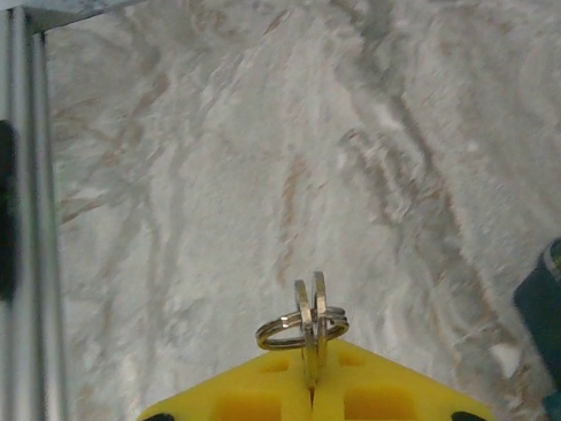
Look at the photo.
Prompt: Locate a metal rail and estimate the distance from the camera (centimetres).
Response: 23,206, 41.6 centimeters

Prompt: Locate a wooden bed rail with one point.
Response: no wooden bed rail in view

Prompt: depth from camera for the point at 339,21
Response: approx. 49.0 centimeters

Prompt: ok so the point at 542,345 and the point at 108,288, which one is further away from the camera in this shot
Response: the point at 108,288

